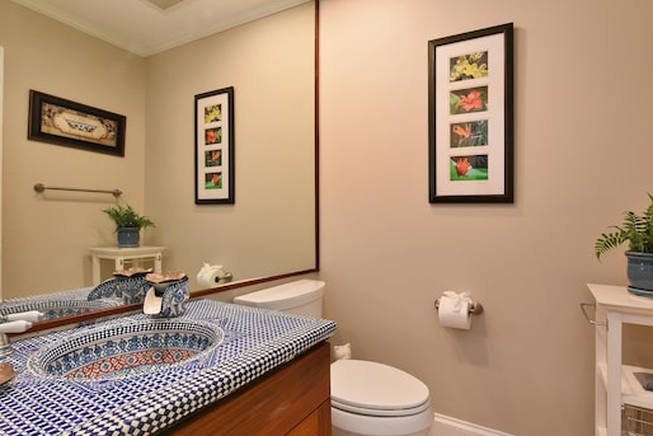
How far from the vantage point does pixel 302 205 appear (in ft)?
6.55

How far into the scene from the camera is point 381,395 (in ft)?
4.31

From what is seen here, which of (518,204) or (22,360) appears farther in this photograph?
(518,204)

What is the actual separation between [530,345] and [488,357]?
0.19 meters

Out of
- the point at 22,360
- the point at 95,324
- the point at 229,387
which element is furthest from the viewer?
the point at 95,324

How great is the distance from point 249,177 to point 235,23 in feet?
2.32

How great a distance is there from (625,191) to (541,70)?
59 cm

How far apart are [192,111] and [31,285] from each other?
78 cm

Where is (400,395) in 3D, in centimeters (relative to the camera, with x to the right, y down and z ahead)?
(28, 66, 131)

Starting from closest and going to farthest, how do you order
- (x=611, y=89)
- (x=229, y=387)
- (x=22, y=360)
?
(x=229, y=387)
(x=22, y=360)
(x=611, y=89)

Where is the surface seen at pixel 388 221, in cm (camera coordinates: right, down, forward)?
(32, 2, 180)

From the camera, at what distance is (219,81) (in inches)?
61.7

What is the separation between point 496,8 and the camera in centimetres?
152

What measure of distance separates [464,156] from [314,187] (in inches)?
32.8

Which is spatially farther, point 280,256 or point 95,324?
point 280,256

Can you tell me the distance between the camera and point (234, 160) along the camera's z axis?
1.68 metres

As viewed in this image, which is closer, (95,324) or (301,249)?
(95,324)

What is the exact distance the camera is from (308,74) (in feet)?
6.58

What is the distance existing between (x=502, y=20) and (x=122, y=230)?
1.73 meters

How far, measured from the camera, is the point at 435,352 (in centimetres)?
169

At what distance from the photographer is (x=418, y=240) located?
5.64 feet

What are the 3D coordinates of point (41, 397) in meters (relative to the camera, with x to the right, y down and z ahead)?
(-0.48, 0.30, 0.65)

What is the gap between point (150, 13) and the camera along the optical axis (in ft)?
4.33
